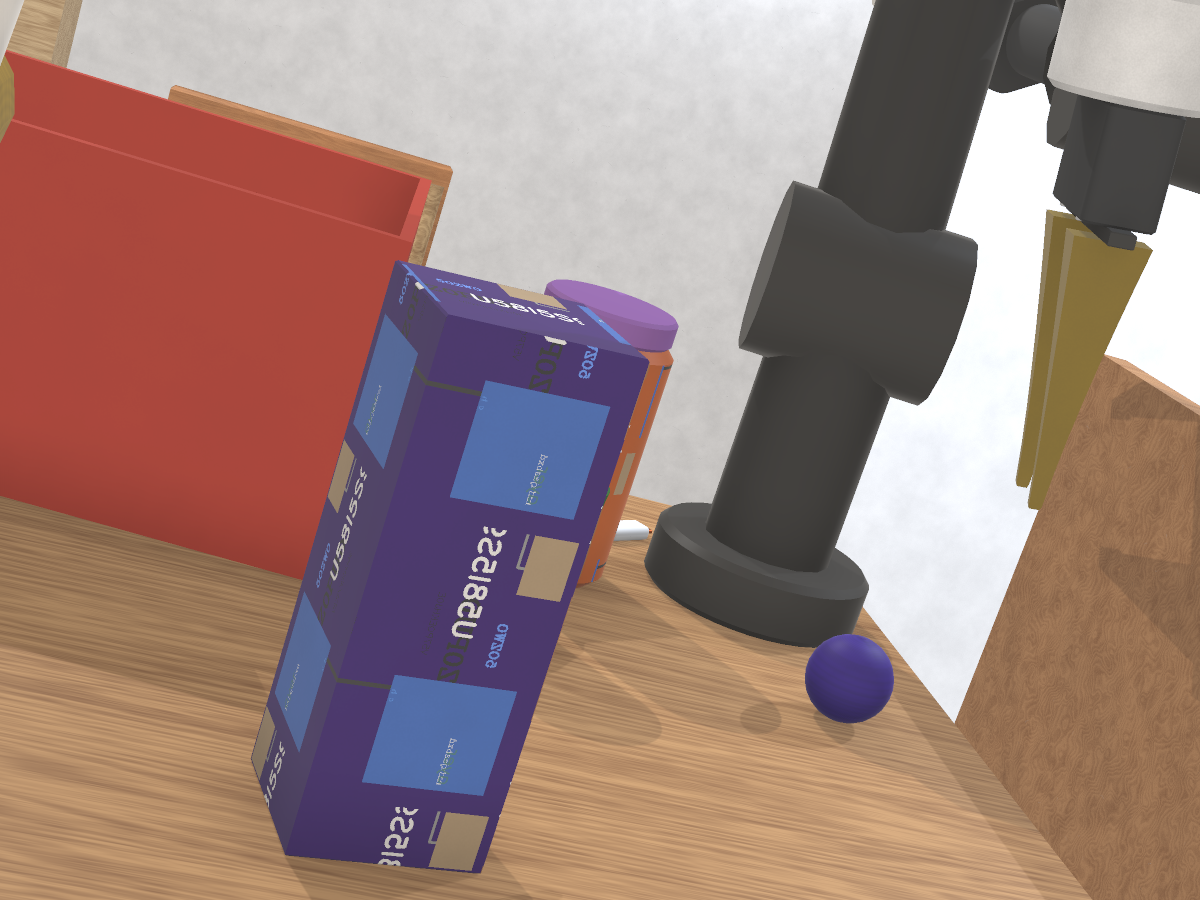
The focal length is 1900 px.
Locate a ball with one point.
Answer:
(849, 678)

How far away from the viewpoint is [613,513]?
0.998 metres

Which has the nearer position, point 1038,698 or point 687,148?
point 1038,698

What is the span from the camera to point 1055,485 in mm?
1267

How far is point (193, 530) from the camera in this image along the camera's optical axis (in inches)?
35.09

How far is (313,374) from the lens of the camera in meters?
0.873

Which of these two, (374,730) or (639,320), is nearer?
(374,730)

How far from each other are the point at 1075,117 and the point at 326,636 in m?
0.389

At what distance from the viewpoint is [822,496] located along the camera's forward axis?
3.378ft

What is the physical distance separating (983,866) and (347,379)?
0.358 metres

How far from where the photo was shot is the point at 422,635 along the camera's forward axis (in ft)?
2.104

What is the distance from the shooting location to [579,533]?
648 mm

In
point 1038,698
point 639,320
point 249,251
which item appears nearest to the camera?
point 249,251

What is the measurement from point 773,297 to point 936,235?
3.79 inches

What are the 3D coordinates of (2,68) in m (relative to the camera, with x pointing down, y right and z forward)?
(-0.147, -0.230, 0.734)

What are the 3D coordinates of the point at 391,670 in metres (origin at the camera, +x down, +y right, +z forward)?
(0.074, -0.070, 0.642)

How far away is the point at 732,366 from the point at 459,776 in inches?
147.24

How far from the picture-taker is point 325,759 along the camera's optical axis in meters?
0.646
